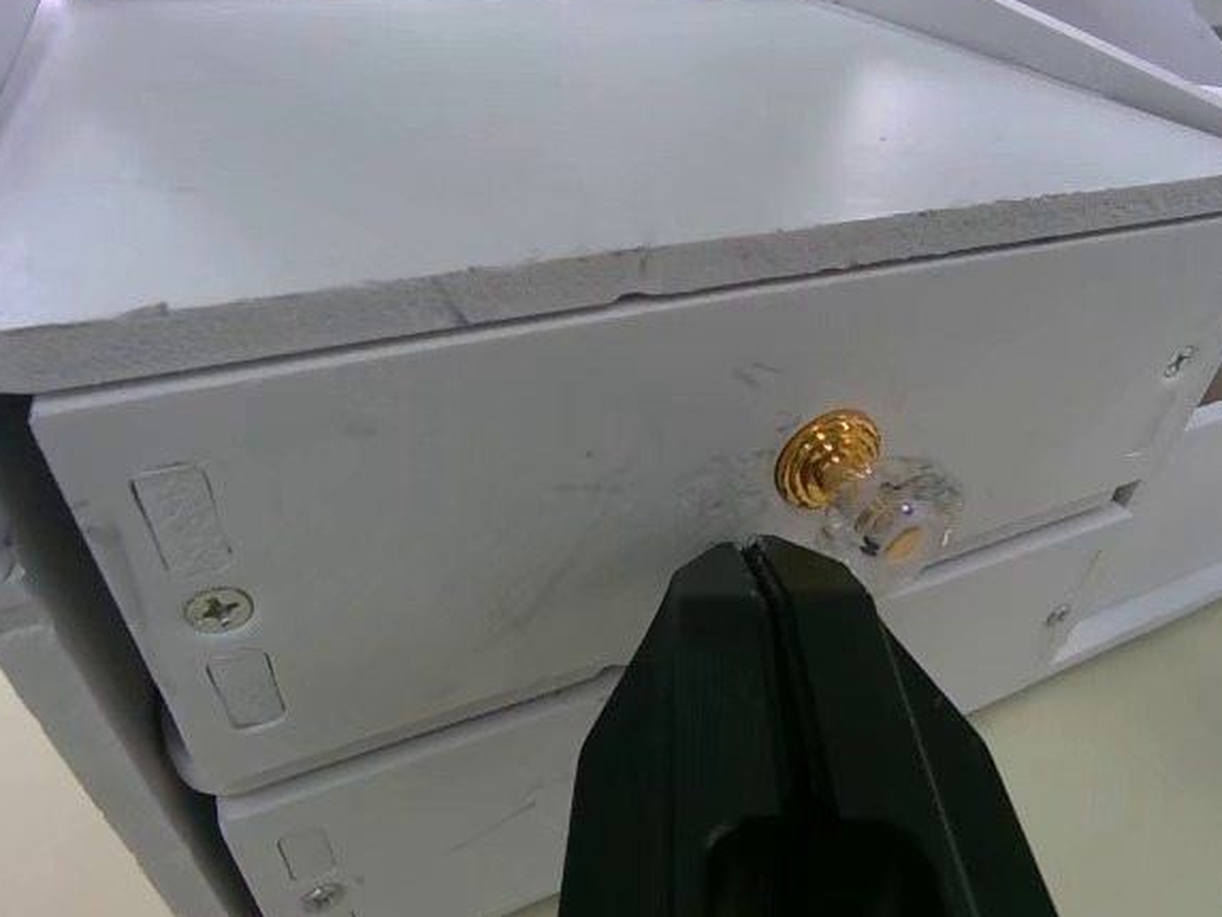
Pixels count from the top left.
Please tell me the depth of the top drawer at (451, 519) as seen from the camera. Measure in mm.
roughly 78 mm

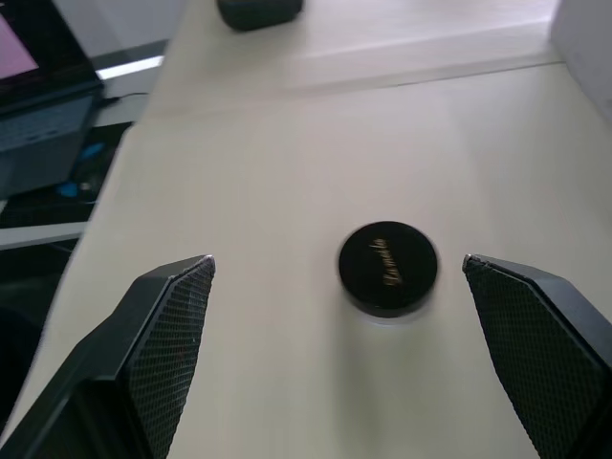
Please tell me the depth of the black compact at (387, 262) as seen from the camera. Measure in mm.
roughly 190 mm

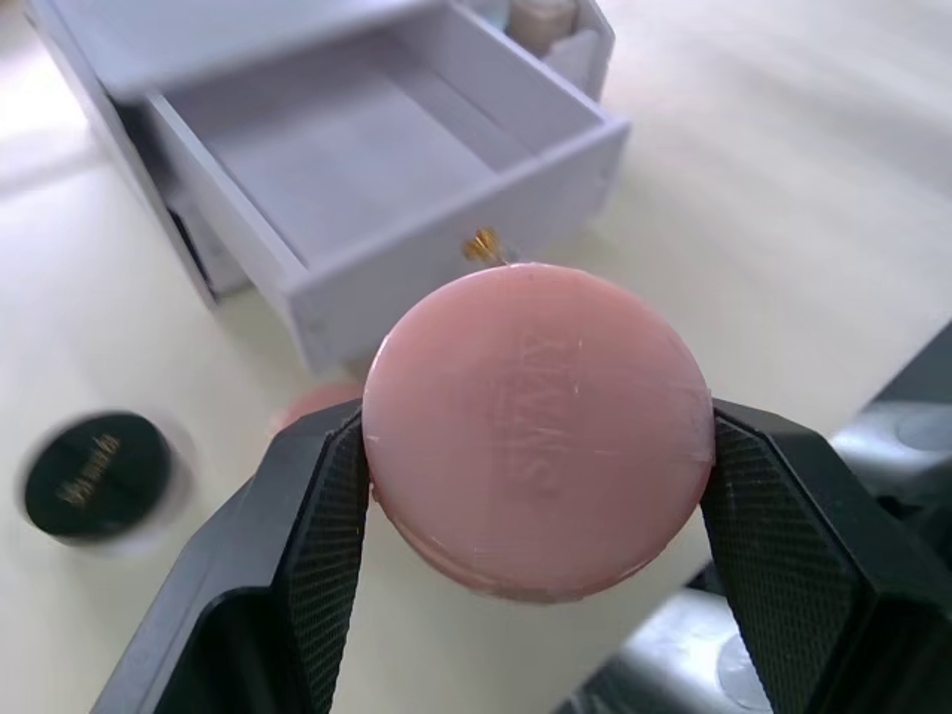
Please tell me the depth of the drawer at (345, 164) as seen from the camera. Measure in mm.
roughly 243 mm

